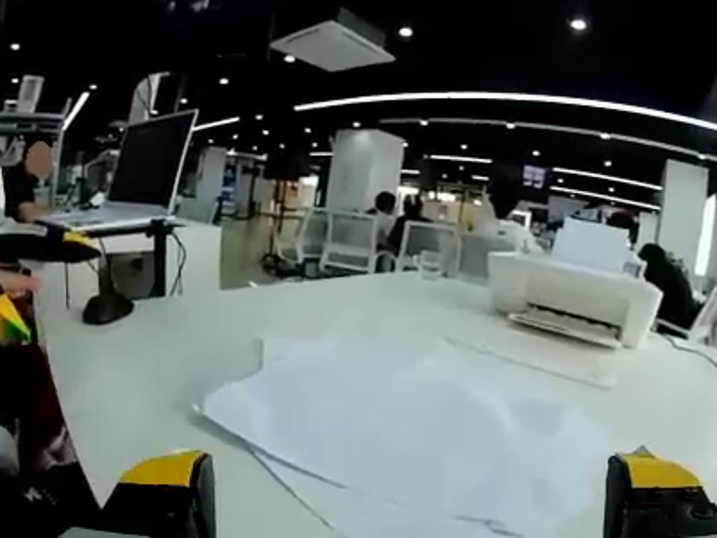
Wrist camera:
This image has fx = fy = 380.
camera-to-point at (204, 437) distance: 0.285 m
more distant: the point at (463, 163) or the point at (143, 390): the point at (463, 163)
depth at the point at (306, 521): 0.210 m
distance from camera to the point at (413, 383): 0.438 m
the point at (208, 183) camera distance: 5.109 m
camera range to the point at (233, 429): 0.288 m
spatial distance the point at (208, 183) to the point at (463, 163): 3.698 m
